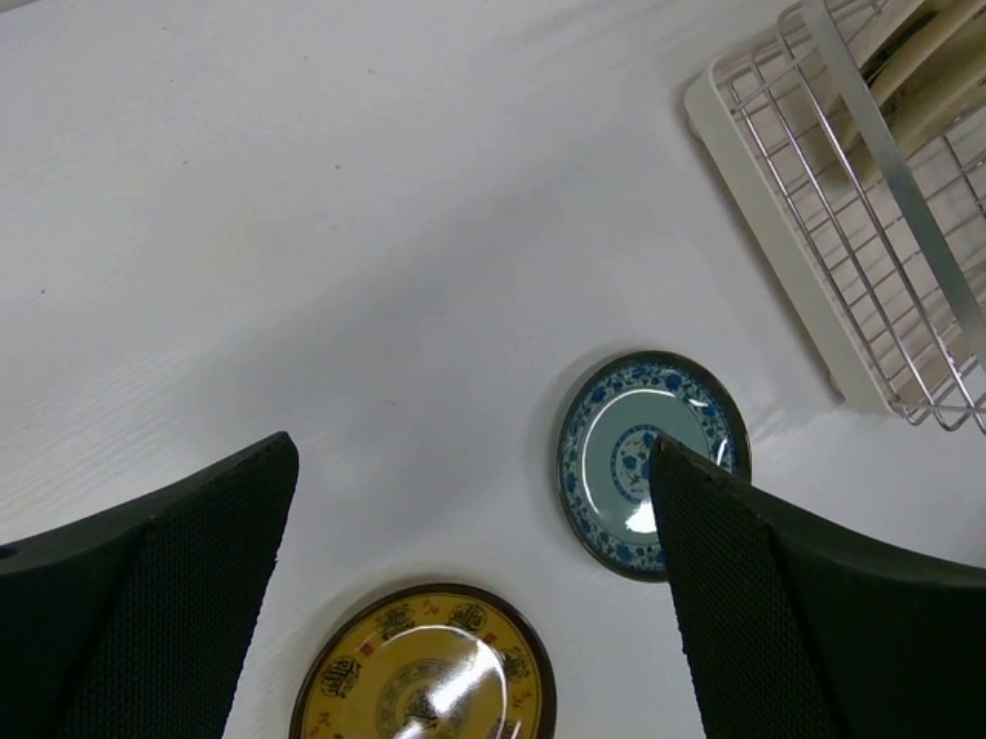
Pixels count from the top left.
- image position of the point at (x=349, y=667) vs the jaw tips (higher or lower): lower
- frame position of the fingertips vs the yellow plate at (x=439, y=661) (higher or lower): higher
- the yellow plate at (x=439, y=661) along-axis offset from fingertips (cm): 1
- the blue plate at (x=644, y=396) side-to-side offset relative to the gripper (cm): right 11
